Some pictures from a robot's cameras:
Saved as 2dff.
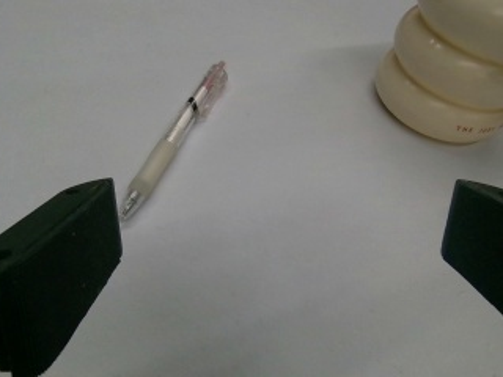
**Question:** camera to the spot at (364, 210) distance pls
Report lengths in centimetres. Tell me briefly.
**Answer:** 20.4 cm.

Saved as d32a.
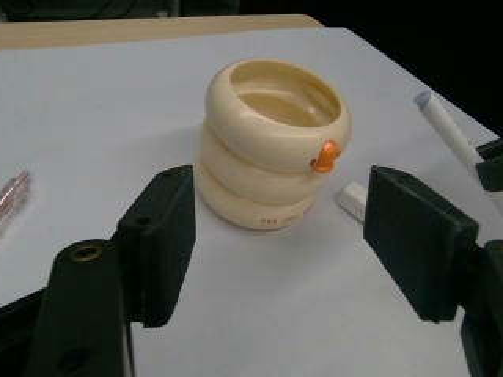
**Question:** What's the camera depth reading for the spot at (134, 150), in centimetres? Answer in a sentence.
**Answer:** Its depth is about 29.8 cm.

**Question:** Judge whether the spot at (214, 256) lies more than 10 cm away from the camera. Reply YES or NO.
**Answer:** YES.

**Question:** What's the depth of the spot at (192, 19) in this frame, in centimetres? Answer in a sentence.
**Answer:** I'd estimate 53.8 cm.

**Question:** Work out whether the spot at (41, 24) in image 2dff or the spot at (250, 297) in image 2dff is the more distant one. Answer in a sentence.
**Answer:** The spot at (41, 24) in image 2dff is farther.

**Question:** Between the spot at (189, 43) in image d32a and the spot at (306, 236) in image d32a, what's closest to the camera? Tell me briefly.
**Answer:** The spot at (306, 236) in image d32a.

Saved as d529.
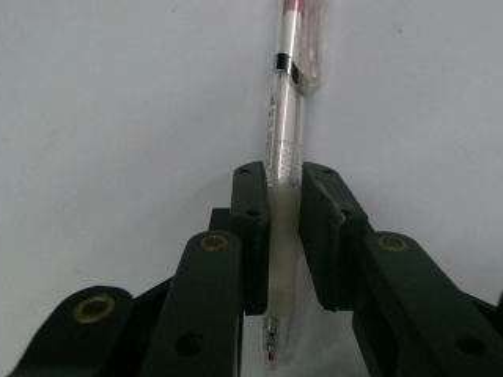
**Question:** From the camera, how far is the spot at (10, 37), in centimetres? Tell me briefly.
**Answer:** About 14.8 cm from the camera.

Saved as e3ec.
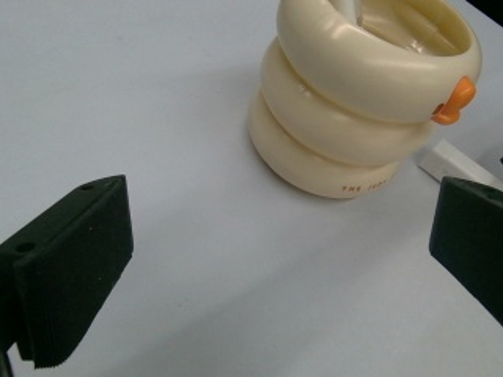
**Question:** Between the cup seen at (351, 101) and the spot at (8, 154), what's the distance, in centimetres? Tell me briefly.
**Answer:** roughly 17.5 cm

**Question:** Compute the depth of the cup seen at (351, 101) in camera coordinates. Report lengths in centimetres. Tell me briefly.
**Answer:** Estimated at 14.8 cm.

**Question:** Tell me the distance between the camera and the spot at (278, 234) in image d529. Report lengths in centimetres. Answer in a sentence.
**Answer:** That's 9.3 cm.

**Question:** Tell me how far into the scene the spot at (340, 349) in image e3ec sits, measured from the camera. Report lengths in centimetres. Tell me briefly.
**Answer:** Roughly 16.1 cm.

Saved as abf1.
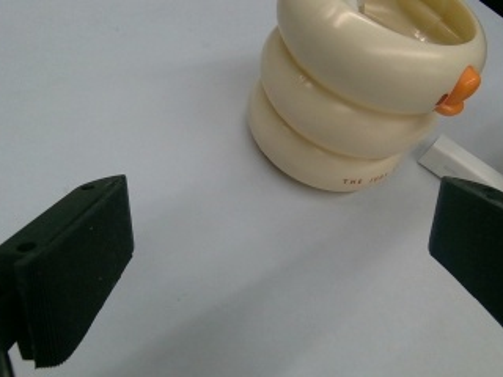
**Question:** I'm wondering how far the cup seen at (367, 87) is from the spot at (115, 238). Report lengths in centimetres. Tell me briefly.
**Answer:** Looks like 11.2 cm.

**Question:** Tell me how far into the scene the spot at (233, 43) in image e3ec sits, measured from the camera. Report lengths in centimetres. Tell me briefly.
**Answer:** About 28.2 cm from the camera.

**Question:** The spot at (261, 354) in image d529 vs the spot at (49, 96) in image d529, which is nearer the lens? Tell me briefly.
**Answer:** The spot at (261, 354) in image d529, it seems.

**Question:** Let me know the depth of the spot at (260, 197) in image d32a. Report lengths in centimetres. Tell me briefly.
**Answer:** Roughly 23.4 cm.

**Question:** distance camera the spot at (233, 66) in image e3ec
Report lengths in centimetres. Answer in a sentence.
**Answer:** That's 26.4 cm.

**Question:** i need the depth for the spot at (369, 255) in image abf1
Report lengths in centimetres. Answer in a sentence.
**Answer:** The depth is 19.1 cm.

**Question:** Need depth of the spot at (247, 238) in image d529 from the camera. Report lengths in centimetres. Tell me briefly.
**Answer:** Approximately 8.0 cm.

